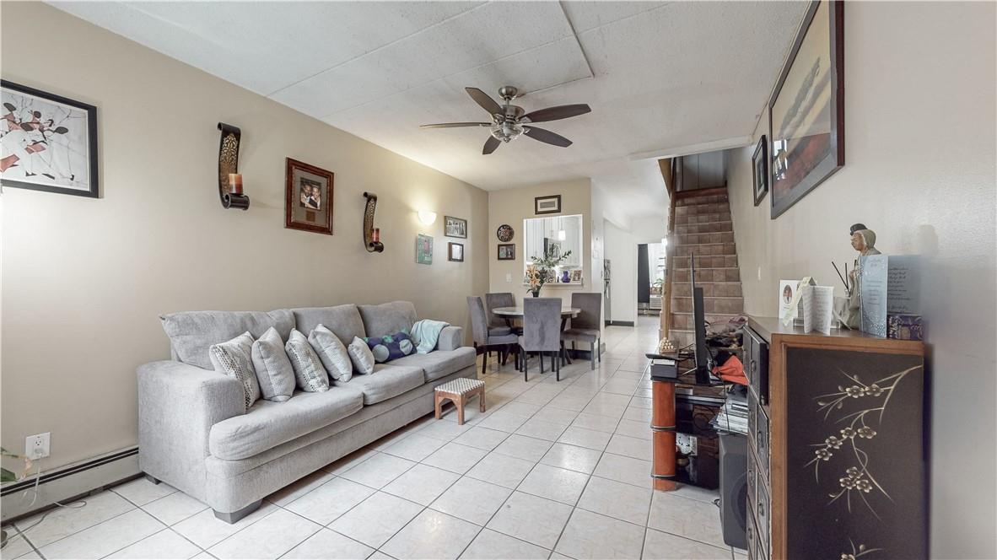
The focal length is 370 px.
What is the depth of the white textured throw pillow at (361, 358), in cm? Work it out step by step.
Edge pixels: (354, 337), (372, 373)
Actual span ≈ 30.9 cm
Apparent span = √((372 - 354)² + (373 - 337)²) = 40 px
Distance = focal length · actual span / apparent span = 370 · 30.9 / 40 = 285.8 cm
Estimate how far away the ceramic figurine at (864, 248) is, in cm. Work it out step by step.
Edge pixels: (864, 226), (856, 328)
Actual span ≈ 31.2 cm
Apparent span = √((864 - 856)² + (328 - 226)²) = 102 px
Distance = focal length · actual span / apparent span = 370 · 31.2 / 102 = 113.2 cm
